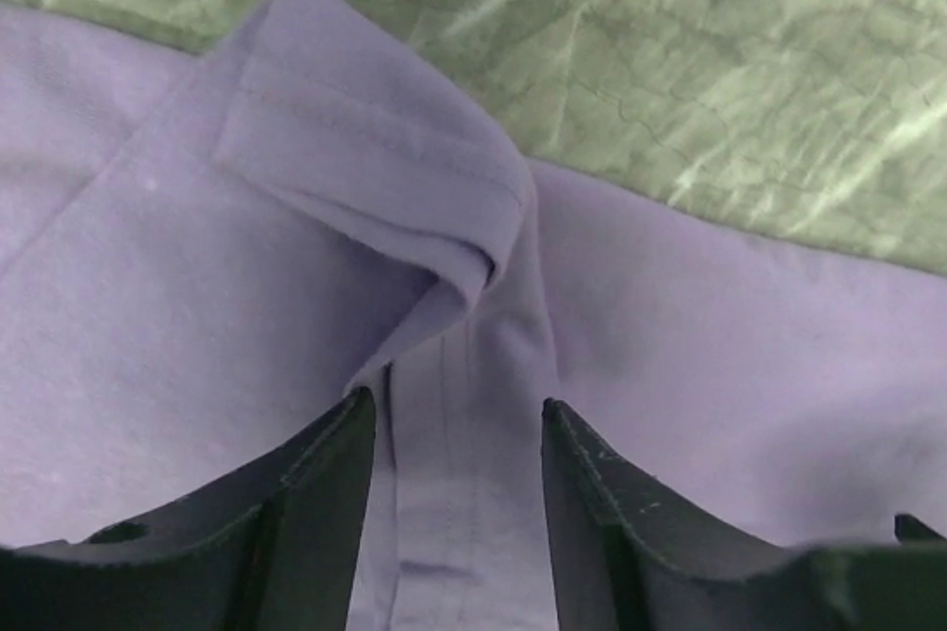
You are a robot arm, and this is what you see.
Right now, the purple cloth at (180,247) is 6.5 cm from the gripper tips.
